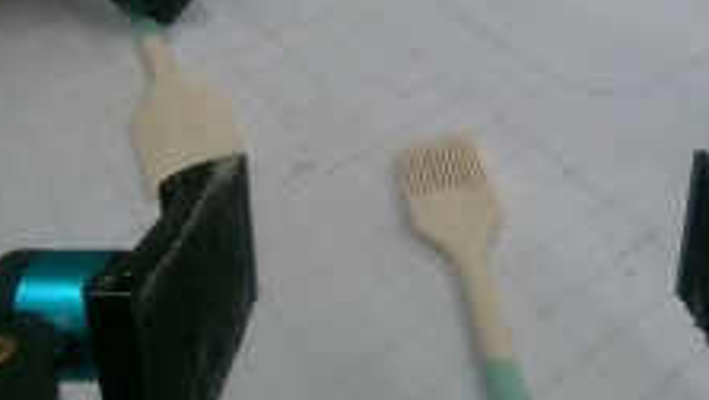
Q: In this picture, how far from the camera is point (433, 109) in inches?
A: approximately 11.3 inches
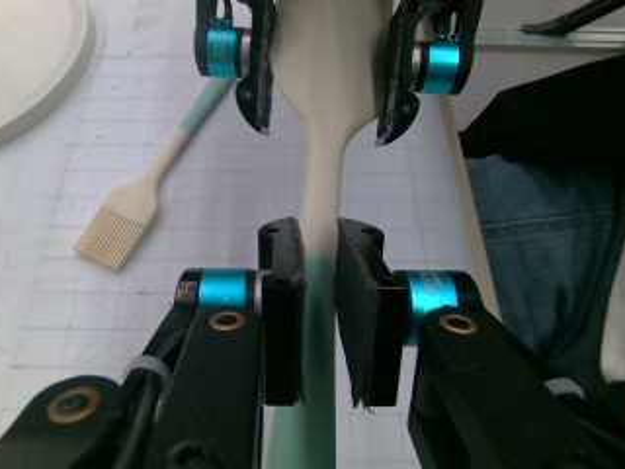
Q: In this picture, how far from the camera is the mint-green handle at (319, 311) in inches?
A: approximately 3.7 inches
